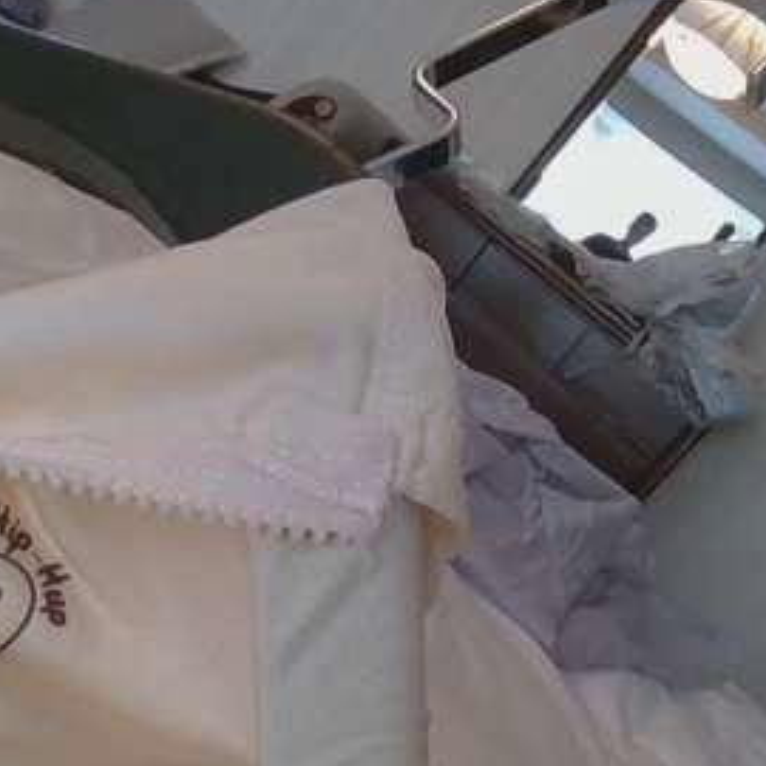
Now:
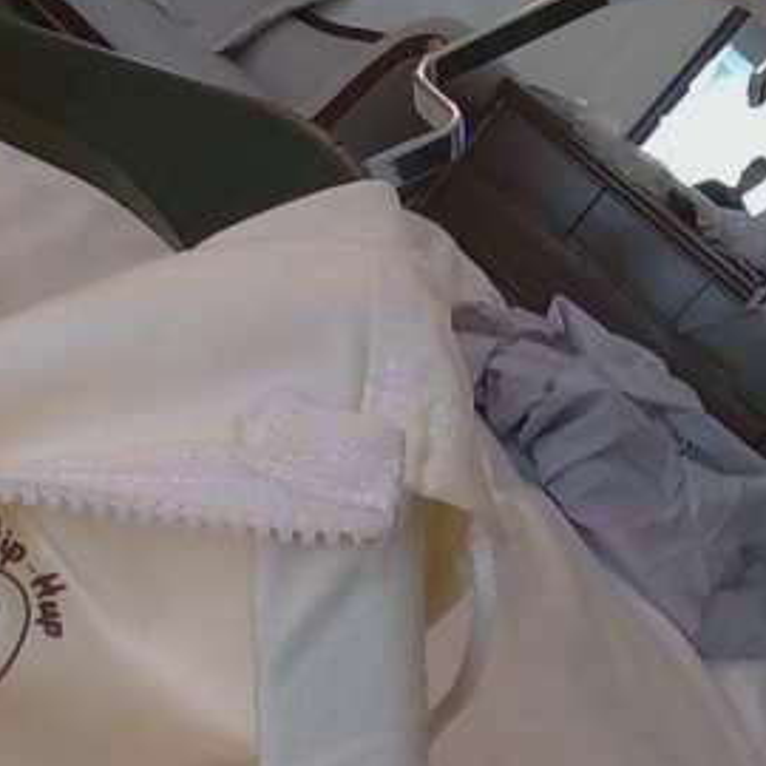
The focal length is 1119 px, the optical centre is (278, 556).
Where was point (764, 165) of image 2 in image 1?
[649, 220]
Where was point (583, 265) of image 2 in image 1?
[472, 312]
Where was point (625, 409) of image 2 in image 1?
[485, 440]
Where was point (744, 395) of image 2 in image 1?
[629, 435]
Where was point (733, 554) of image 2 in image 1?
[590, 574]
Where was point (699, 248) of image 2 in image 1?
[580, 296]
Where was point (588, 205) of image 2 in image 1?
[474, 255]
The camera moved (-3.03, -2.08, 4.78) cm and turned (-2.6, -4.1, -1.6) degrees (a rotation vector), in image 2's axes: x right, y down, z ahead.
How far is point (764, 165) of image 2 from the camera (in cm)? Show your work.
In image 1: (649, 220)
Lens distortion: small
Corrected for the turn = (649, 220) rotated by (2.6, 4.1, 1.6) degrees = (757, 166)
Disparity in x = 757 − 764 = -7 px, too small to triangulate
Depth ≈ 291.8 cm
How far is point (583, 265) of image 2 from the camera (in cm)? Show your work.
In image 1: (472, 312)
Lens distortion: small
Corrected for the turn = (472, 312) rotated by (2.6, 4.1, 1.6) degrees = (566, 261)
Disparity in x = 566 − 583 = -17 px
Pixels from centre = 566 − 278 = 288 px
Depth = (focal length × move right − pixels from centre × move ahead) / disparity = (1119 × (-3.03) − 288 × 4.78) / (-17) = (-3390.57 − 1376.64) / (-17) = -4767.21 / (-17) = 280.4 cm
